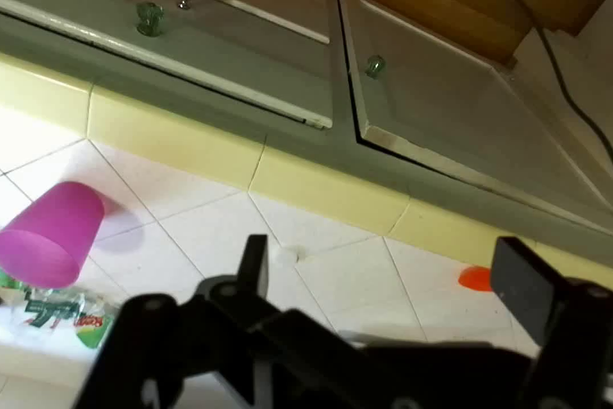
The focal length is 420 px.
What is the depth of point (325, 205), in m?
0.420
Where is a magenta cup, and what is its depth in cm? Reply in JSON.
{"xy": [42, 244], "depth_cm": 34.9}
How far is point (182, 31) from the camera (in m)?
0.487
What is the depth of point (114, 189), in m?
0.412
